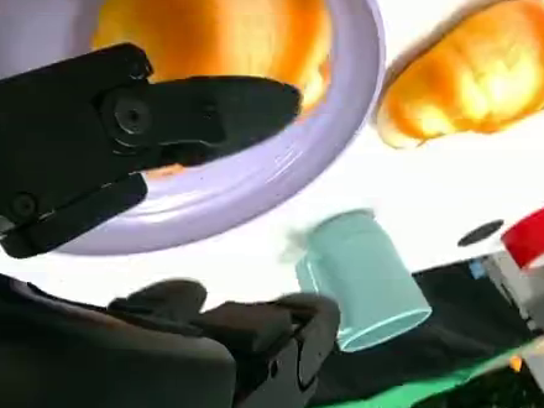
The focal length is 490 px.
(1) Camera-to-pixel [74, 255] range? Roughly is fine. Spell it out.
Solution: twenty-six centimetres
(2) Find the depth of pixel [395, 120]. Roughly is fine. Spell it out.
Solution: twenty-eight centimetres
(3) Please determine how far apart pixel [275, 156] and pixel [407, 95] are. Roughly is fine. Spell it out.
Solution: eight centimetres
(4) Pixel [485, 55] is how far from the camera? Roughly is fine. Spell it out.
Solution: twenty-five centimetres
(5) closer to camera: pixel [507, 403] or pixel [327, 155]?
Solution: pixel [327, 155]
